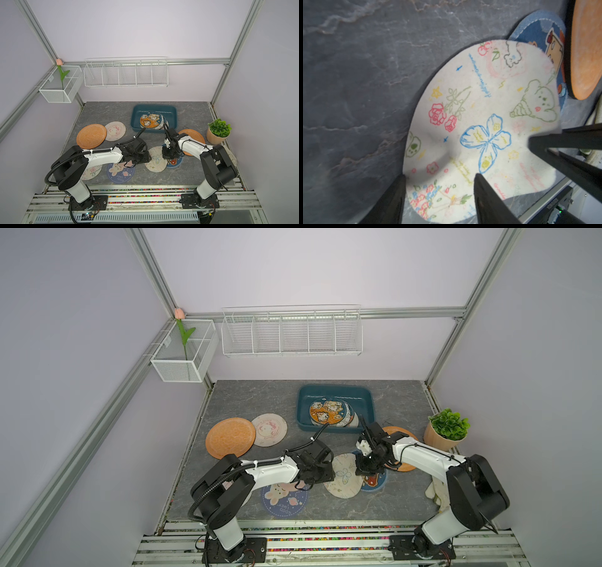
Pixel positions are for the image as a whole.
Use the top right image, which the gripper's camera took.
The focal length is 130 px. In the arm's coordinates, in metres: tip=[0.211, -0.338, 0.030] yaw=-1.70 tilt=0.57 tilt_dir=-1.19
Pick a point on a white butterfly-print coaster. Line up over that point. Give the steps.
White butterfly-print coaster: at (489, 126)
Where the gripper would land: (431, 175)
Error right in the image ≈ 0.054 m
Error up in the image ≈ 0.032 m
Image right, in the arm's axes = (cos(yaw), sin(yaw)) = (cos(-1.70), sin(-1.70)) = (-0.129, -0.992)
Image up, in the arm's axes = (-sin(yaw), cos(yaw)) = (0.992, -0.129)
Move = error right * image right + error up * image up = 0.054 * (-0.129, -0.992) + 0.032 * (0.992, -0.129) = (0.025, -0.058) m
Goal = tip + move = (0.211, -0.338) + (0.025, -0.058) = (0.236, -0.396) m
Distance to move = sqrt(0.025^2 + (-0.058)^2) = 0.063 m
Lined up before moving (within 0.02 m)? 0.063 >= 0.02, so no
